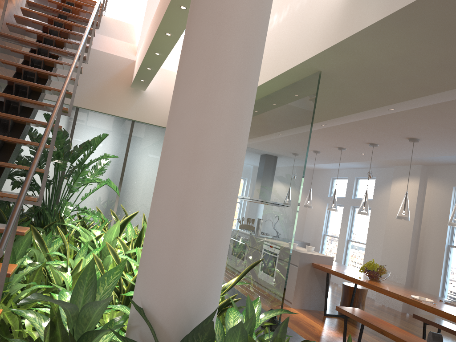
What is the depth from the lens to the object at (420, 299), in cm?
427.3
